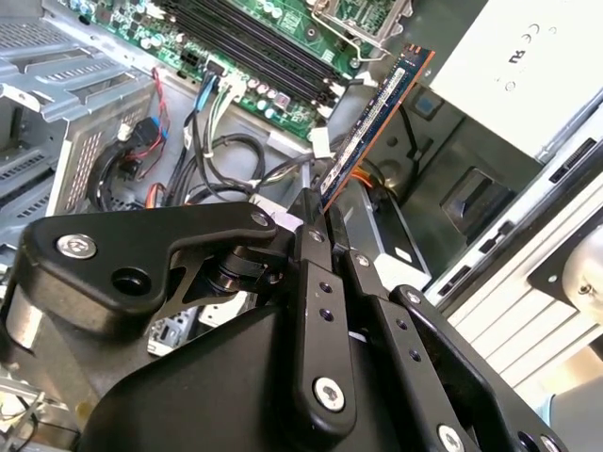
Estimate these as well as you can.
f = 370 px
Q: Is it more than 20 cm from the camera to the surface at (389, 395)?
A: Nope
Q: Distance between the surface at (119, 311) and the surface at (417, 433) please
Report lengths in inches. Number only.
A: 2.1
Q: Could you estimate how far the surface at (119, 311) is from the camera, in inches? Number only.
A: 2.4
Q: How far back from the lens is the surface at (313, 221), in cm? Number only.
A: 13.9
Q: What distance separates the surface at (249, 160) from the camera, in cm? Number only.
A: 36.6
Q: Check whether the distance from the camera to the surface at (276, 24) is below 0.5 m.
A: Yep
